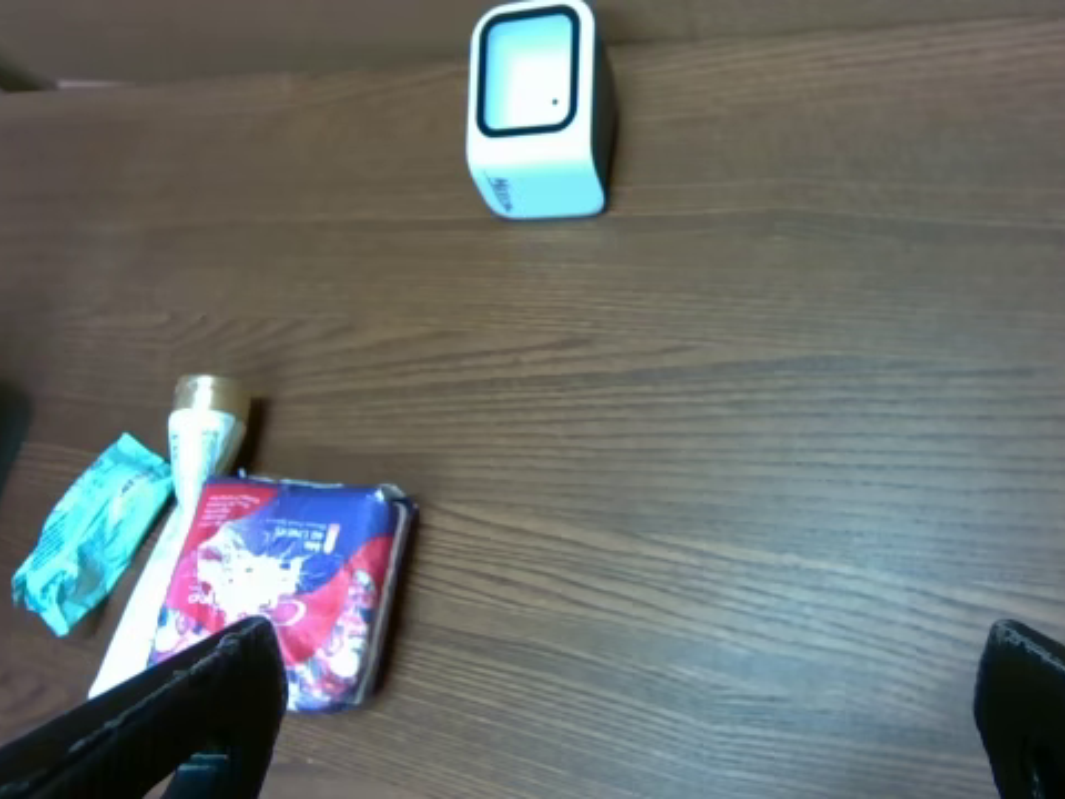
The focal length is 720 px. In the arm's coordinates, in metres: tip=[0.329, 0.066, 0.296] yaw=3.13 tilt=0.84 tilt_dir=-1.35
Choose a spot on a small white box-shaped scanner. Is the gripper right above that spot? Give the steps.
Small white box-shaped scanner: at (540, 125)
Where the gripper would land: (774, 677)
Error right in the image ≈ -0.125 m
Error up in the image ≈ 0.333 m
Image right, in the arm's axes = (cos(yaw), sin(yaw)) = (cos(3.13), sin(3.13)) = (-1.000, 0.012)
Image up, in the arm's axes = (-sin(yaw), cos(yaw)) = (-0.012, -1.000)
Move = error right * image right + error up * image up = -0.125 * (-1.000, 0.012) + 0.333 * (-0.012, -1.000) = (0.121, -0.335) m
Goal = tip + move = (0.329, 0.066) + (0.121, -0.335) = (0.450, -0.269) m
Distance to move = sqrt(0.121^2 + (-0.335)^2) = 0.356 m
Lined up (within 0.02 m)? 0.356 >= 0.02, so no
